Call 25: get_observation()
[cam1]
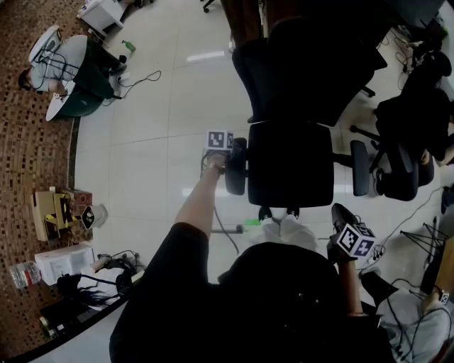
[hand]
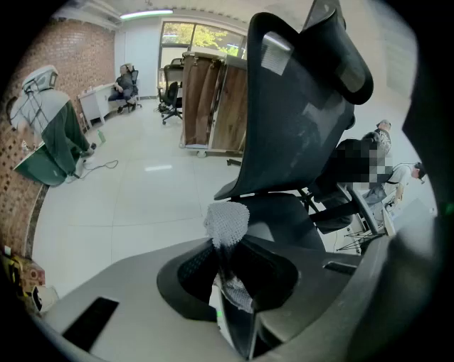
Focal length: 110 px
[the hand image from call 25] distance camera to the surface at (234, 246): 8.9 cm
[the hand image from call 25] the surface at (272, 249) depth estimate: 6.5 cm
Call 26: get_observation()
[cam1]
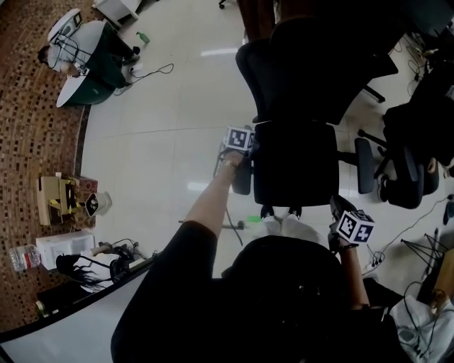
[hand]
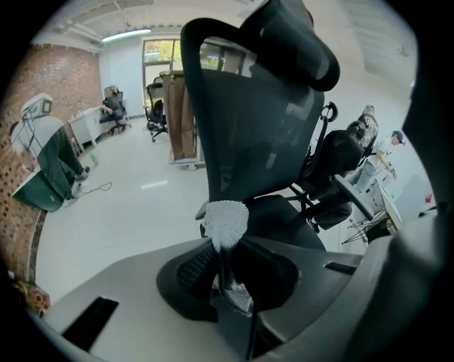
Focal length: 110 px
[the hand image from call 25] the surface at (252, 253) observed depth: 7.2 cm
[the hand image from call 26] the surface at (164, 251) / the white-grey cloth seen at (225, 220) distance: 5.8 cm
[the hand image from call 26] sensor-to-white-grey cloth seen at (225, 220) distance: 9.9 cm
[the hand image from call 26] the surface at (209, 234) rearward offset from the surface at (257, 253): 2.8 cm
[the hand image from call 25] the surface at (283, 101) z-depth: 14.2 cm
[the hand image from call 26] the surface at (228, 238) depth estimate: 9.1 cm
